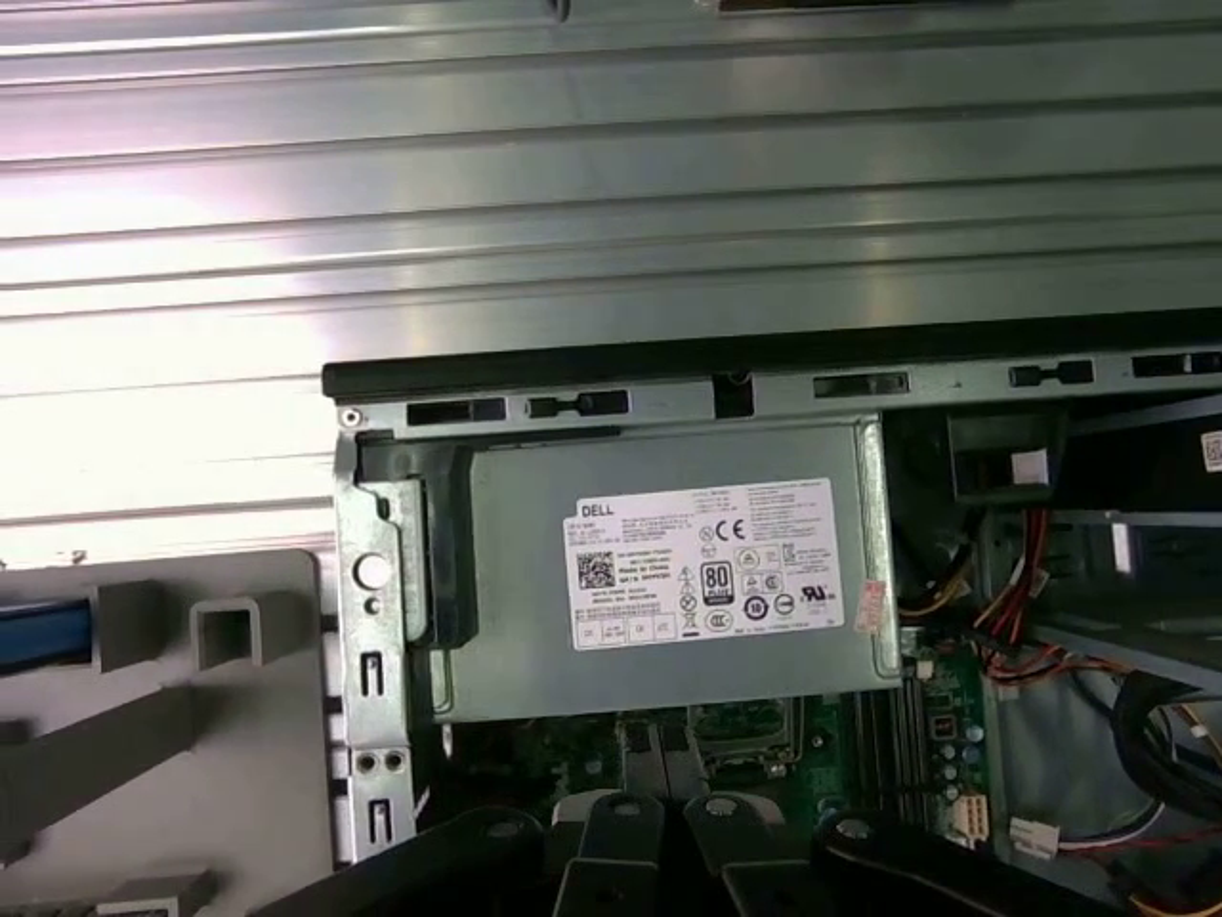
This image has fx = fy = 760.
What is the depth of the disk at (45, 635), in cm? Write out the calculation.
Actual size ≈ 2.5 cm
Opposite edges: (41, 605), (49, 666)
Size in the image = √((49 - 41)² + (666 - 605)²) = 62 px
Depth = focal length × actual size / size in the image = 760 × 2.5 / 62 = 30.6 cm
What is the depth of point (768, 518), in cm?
21.5
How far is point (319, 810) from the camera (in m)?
0.358
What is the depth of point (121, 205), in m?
0.378
